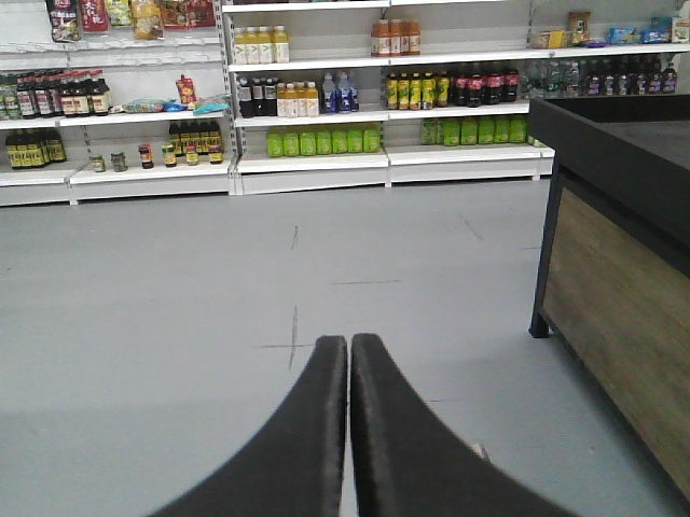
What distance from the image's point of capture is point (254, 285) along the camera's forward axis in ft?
7.121

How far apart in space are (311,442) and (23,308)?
2332mm

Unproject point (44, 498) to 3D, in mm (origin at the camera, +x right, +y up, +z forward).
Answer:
(-690, -596, 1248)

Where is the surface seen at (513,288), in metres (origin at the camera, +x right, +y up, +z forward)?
(0.672, -0.182, 2.099)

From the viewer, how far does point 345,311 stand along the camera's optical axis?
196.4 centimetres

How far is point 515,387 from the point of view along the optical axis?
1556 mm

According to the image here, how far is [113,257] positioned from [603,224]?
2.066 m

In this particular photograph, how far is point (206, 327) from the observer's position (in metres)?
1.888

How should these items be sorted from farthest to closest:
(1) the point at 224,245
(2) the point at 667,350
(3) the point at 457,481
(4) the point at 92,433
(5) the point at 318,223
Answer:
(5) the point at 318,223, (1) the point at 224,245, (4) the point at 92,433, (2) the point at 667,350, (3) the point at 457,481

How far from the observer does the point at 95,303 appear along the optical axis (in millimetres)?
2099

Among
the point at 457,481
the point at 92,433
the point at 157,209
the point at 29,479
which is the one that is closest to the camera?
the point at 457,481

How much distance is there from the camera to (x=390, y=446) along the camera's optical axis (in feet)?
0.272

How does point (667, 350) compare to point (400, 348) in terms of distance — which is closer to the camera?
point (667, 350)

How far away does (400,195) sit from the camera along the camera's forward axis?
3.097 m

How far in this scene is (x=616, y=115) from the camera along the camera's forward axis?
1.321m

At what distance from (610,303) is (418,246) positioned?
1213mm

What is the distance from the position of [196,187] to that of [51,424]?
1.891 meters

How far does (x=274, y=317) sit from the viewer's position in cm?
194.3

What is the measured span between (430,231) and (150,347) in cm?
141.5

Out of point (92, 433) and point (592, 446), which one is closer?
point (592, 446)

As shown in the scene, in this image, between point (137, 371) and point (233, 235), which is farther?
point (233, 235)

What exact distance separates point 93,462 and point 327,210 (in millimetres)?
1812

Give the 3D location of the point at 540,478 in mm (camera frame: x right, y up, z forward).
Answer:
(420, -503, 1140)
